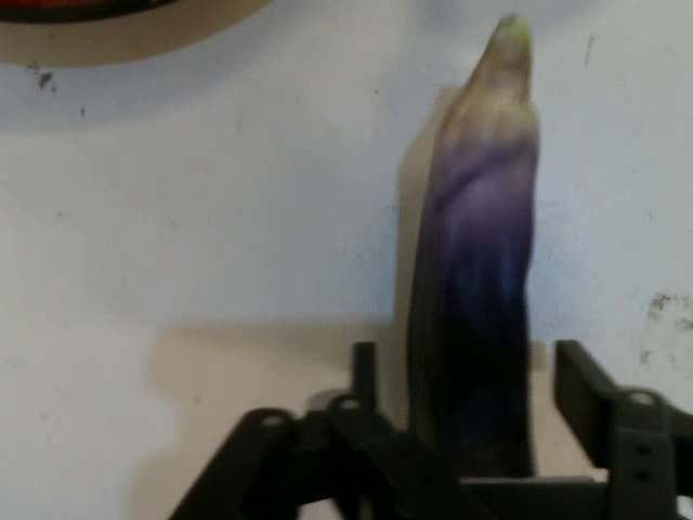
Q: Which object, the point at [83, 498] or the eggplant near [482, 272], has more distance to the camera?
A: point at [83, 498]
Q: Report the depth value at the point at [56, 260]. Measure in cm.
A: 22.3
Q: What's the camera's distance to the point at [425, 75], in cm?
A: 22.2
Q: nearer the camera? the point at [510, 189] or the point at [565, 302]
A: point at [510, 189]
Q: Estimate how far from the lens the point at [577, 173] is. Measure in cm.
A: 21.8
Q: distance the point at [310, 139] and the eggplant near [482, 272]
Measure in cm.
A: 8.1
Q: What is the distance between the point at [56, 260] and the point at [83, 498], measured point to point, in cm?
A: 8.0
